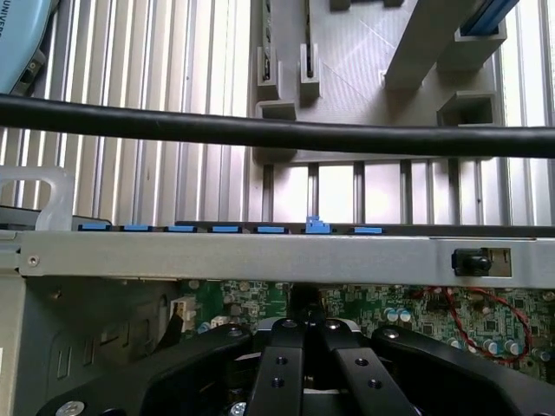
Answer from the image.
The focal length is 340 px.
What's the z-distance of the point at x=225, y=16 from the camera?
It's about 32.2 centimeters away.
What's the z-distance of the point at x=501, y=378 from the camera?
It's about 7.9 centimeters away.
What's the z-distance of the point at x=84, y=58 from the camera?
It's about 32.9 centimeters away.
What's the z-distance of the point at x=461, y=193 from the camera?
It's about 28.6 centimeters away.
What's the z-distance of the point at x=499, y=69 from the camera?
It's about 29.6 centimeters away.
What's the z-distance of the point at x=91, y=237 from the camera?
It's about 12.9 centimeters away.
